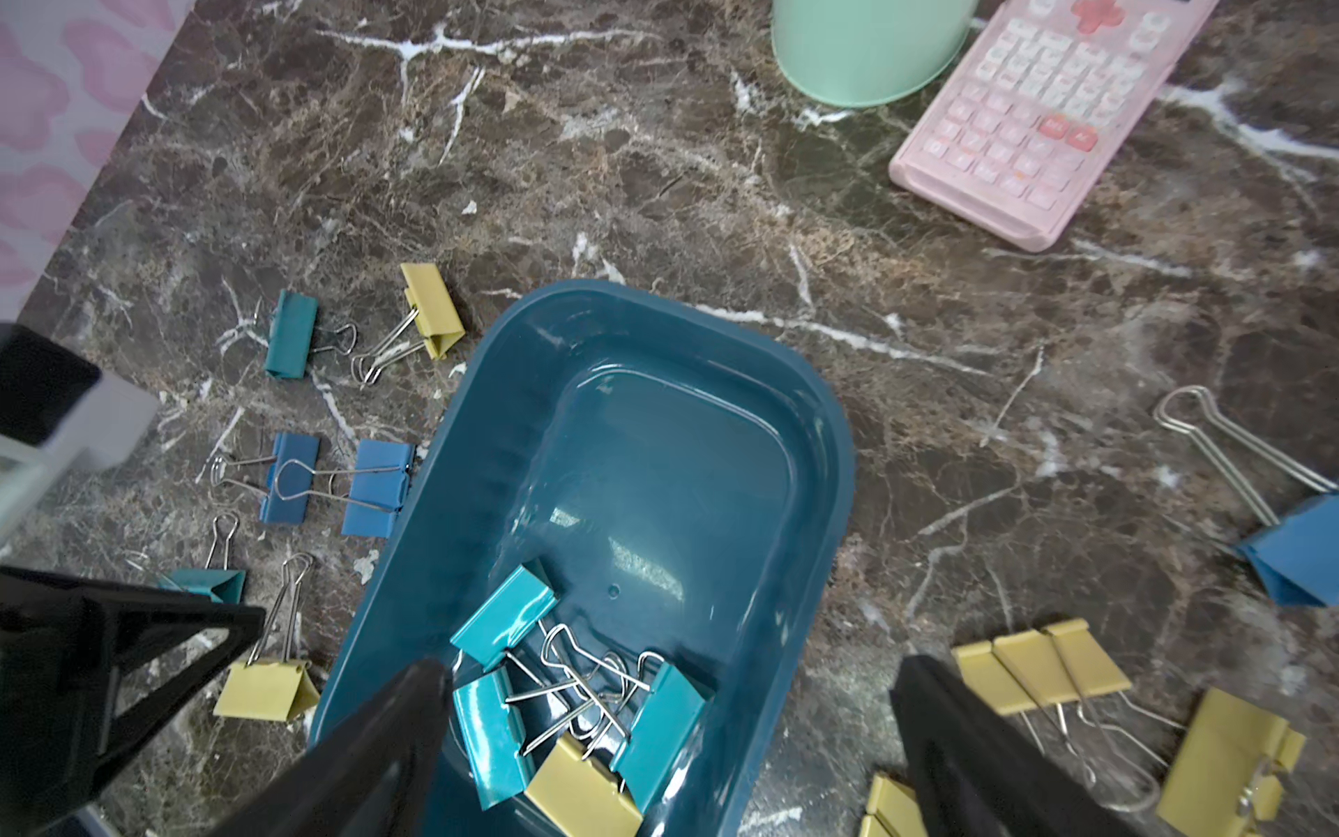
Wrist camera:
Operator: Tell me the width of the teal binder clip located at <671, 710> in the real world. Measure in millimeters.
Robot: 22 mm
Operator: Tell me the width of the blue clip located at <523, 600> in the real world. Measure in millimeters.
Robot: 25 mm
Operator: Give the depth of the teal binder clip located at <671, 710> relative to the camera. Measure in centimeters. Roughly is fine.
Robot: 20 cm
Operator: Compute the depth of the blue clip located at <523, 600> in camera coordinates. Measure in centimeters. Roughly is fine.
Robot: 23 cm
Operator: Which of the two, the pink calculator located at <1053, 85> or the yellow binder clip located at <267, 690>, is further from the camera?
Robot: the yellow binder clip
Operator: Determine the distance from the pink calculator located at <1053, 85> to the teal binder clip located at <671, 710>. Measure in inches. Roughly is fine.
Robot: 13 in
